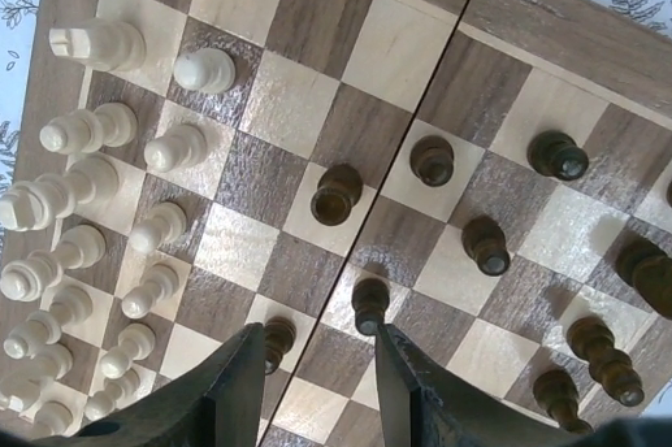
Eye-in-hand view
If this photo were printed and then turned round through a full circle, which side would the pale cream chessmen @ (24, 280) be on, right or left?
left
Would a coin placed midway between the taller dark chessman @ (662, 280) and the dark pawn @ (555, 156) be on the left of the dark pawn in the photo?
no
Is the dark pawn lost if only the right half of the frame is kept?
no
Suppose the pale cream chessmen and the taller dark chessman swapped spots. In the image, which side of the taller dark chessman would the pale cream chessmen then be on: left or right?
right
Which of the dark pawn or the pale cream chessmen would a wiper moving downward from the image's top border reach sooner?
the dark pawn
